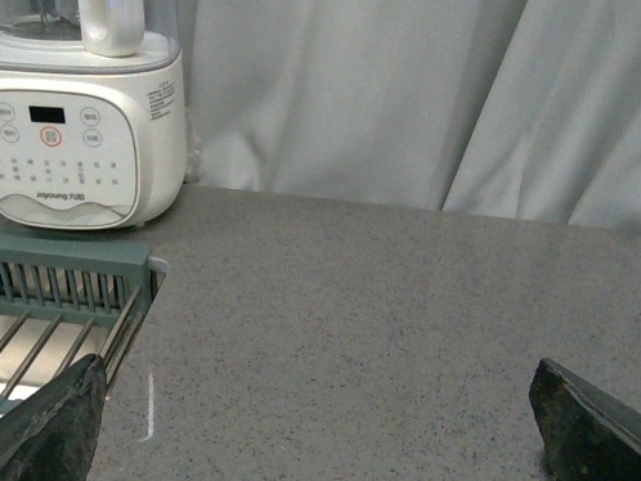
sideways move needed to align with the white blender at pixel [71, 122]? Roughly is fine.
Around 7 inches left.
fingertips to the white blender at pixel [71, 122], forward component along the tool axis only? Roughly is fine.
Approximately 15 inches.
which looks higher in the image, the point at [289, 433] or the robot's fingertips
The robot's fingertips are higher in the image.
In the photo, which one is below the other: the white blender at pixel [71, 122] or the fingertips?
The fingertips appear below the white blender at pixel [71, 122] in the photo.
